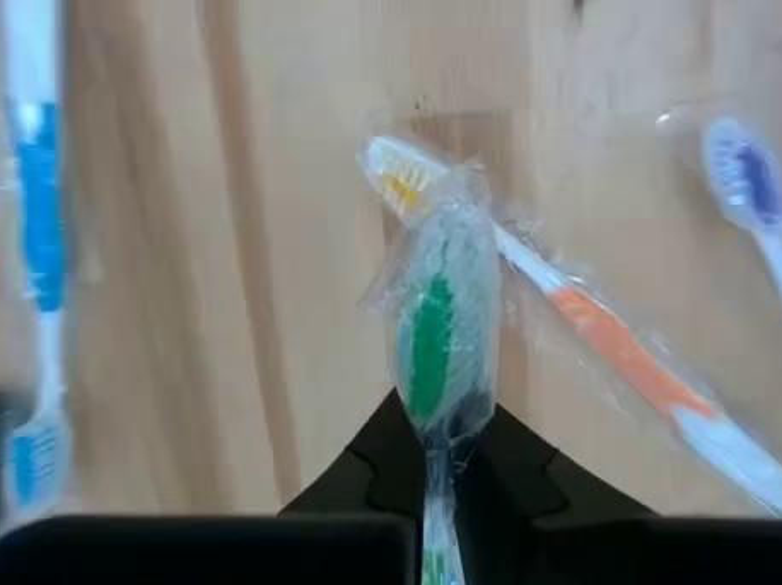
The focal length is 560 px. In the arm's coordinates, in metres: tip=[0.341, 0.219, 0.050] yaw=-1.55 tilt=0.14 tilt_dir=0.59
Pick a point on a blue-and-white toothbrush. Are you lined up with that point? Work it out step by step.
Blue-and-white toothbrush: pixel (38, 442)
Spot straight below the gripper: (432, 325)
Offset right in the picture ≈ -0.120 m
Offset up in the picture ≈ -0.038 m
Picture right, in the arm's axes = (cos(yaw), sin(yaw)) = (cos(-1.55), sin(-1.55)) = (0.021, -1.000)
Picture up, in the arm's axes = (-sin(yaw), cos(yaw)) = (1.000, 0.021)
Move = offset right × picture right + offset up × picture up = -0.120 × (0.021, -1.000) + (-0.038) × (1.000, 0.021) = (-0.041, 0.119) m
Goal = tip + move = (0.341, 0.219) + (-0.041, 0.119) = (0.300, 0.338) m
Length of the move = √((-0.041)² + 0.119²) = 0.126 m
Lined up (within 0.02 m)? 0.126 ≥ 0.02, so no
